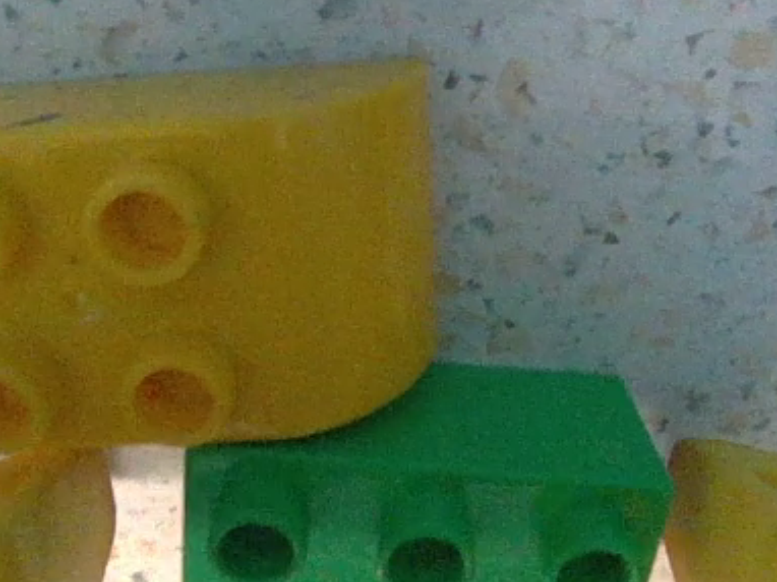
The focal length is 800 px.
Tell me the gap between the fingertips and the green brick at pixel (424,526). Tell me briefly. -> Approximately 2 cm.
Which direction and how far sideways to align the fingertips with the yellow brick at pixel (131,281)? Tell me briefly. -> Something like 2 cm to the left.
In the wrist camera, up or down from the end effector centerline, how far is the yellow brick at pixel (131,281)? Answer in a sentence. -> Moving 4 cm up aligns it.
